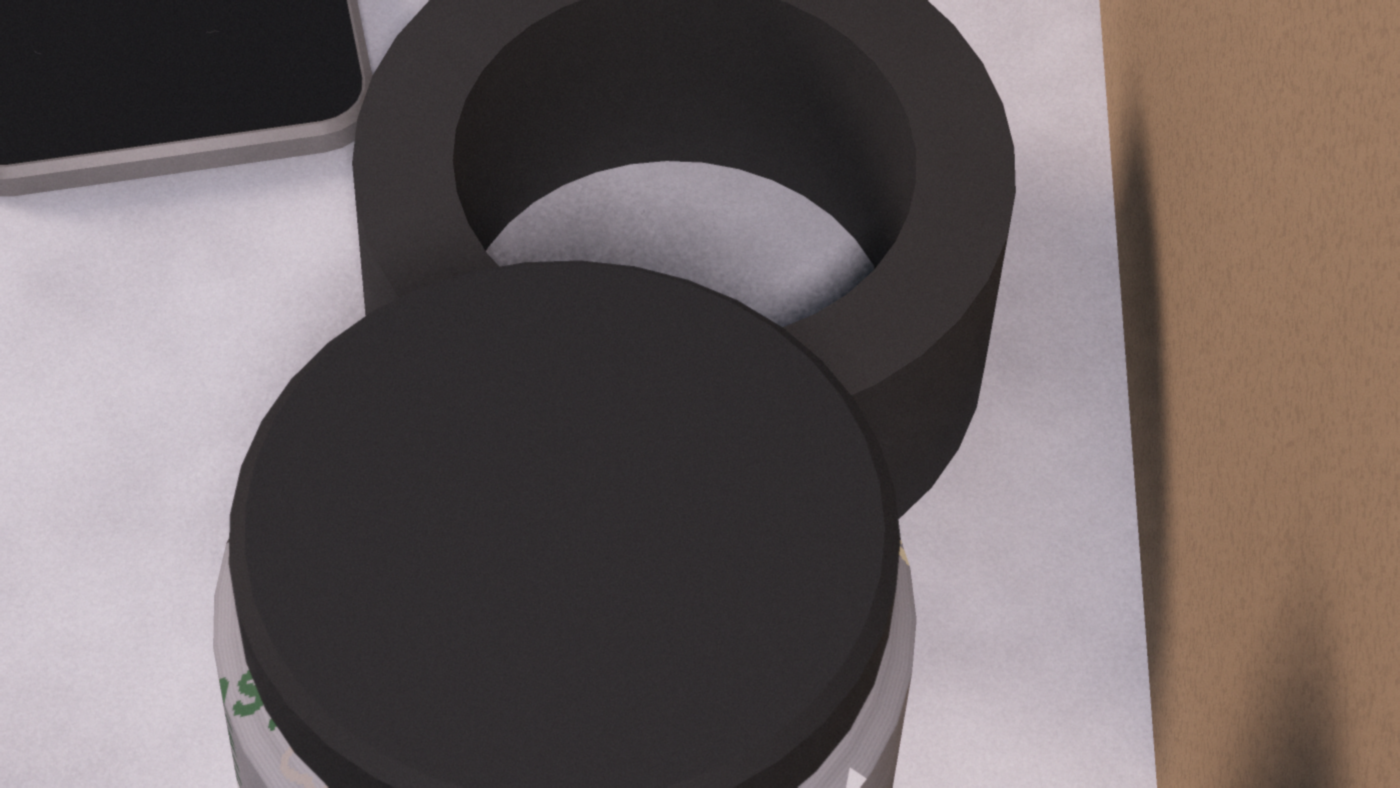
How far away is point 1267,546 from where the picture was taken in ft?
1.434

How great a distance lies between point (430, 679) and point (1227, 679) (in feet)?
0.475

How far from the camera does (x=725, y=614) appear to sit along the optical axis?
0.371 meters

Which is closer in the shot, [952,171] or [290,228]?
[952,171]

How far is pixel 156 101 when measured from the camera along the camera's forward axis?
23.14 inches

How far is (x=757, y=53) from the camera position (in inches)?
22.30

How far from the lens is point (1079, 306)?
578 mm

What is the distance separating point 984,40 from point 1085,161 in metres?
0.034

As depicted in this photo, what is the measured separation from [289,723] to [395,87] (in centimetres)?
19.3

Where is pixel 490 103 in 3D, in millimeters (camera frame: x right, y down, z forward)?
(-36, -49, 552)

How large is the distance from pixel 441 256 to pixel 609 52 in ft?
0.214

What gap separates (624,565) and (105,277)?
0.226 metres

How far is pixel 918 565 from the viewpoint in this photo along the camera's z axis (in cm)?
54.6

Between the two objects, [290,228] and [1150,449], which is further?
[290,228]

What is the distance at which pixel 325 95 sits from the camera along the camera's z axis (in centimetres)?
59.0

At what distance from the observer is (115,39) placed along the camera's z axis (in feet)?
1.955

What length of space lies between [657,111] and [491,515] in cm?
21.6

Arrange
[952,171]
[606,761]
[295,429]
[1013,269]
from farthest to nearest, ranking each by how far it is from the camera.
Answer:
[1013,269], [952,171], [295,429], [606,761]

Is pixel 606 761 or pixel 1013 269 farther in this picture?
pixel 1013 269

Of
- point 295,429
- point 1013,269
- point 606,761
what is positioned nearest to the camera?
point 606,761

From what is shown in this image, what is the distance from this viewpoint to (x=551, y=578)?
37.3cm

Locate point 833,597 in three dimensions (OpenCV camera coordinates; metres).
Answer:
(0.015, 0.023, 0.372)

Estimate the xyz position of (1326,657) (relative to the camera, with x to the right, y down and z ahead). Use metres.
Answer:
(0.076, 0.032, 0.397)
